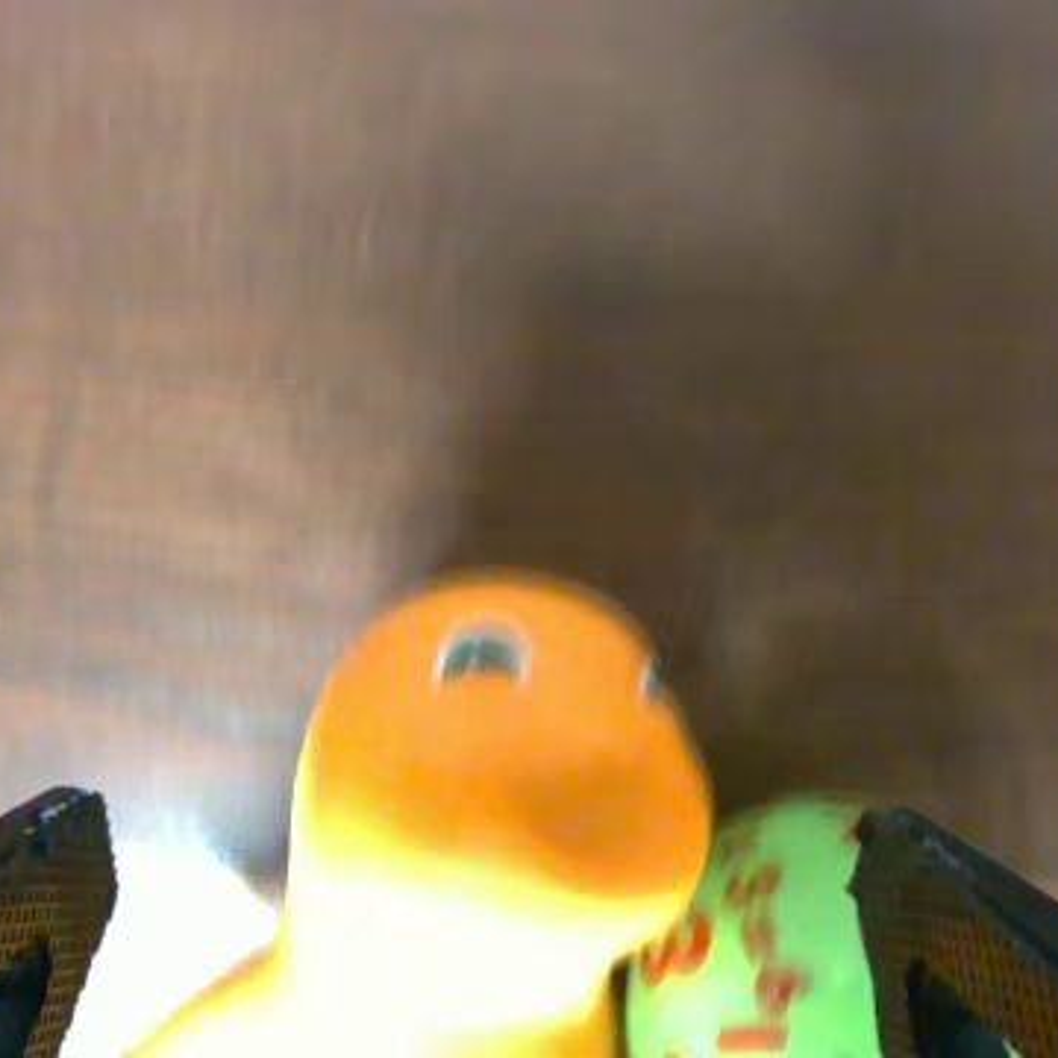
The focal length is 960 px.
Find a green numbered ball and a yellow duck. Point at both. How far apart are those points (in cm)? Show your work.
Green numbered ball: pixel (750, 985), depth ≈ 12.9 cm
Yellow duck: pixel (501, 821), depth ≈ 12.2 cm
Offset in the image plane ≈ 4.2 cm
Depth offset = 12.9 − 12.2 = 0.7 cm
Straight-line distance = √(offset in the image plane² + depth offset²) = √(4.2² + 0.7²) = 4.3 cm
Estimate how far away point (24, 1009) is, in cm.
8.0
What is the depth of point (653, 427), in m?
0.19
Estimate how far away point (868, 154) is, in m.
0.20
